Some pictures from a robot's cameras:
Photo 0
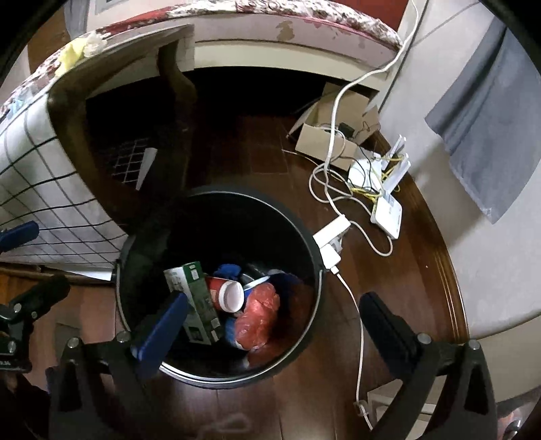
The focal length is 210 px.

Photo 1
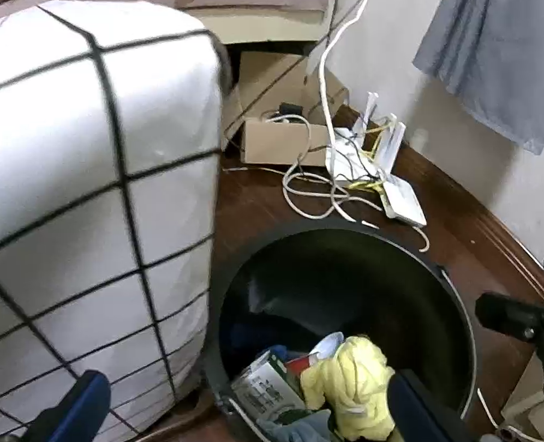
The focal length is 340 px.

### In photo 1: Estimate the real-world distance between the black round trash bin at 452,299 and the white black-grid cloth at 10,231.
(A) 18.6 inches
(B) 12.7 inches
B

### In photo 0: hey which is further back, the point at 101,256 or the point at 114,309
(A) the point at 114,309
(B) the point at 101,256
A

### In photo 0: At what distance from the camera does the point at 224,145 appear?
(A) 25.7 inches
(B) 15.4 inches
A

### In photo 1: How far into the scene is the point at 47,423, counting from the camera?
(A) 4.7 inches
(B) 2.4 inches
B

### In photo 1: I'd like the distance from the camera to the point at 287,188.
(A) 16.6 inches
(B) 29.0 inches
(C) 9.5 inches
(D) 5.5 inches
B

